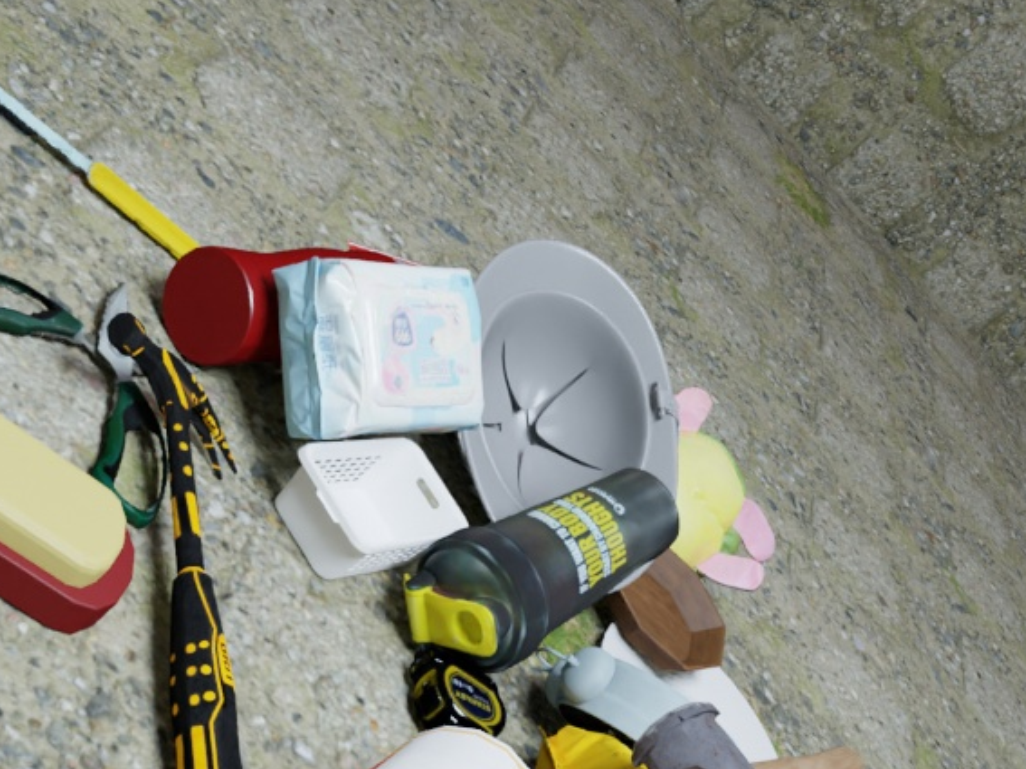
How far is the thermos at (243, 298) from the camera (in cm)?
113.6
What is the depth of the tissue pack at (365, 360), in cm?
109.3
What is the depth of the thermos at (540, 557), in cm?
111.2
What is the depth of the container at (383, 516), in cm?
107.5
